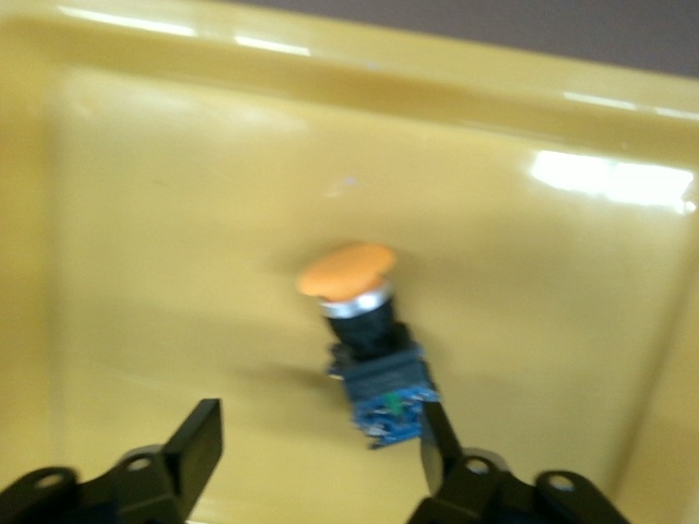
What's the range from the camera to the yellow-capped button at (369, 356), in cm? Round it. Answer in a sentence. The yellow-capped button at (369, 356) is at a depth of 17 cm.
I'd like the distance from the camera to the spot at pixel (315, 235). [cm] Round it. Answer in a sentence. The range from the camera to the spot at pixel (315, 235) is 19 cm.
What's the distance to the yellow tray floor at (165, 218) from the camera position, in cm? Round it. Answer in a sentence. Measured from the camera, the yellow tray floor at (165, 218) is 18 cm away.
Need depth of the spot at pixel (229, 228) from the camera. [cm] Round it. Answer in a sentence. Looking through the camera, the spot at pixel (229, 228) is about 19 cm away.
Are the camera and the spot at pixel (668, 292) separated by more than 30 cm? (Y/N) N
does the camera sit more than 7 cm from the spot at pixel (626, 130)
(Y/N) Y
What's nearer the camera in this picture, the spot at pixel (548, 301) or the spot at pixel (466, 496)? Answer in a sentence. Between the spot at pixel (548, 301) and the spot at pixel (466, 496), the one closer to the camera is the spot at pixel (466, 496).
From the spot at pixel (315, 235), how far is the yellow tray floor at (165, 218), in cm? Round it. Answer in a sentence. The distance of the spot at pixel (315, 235) from the yellow tray floor at (165, 218) is about 7 cm.
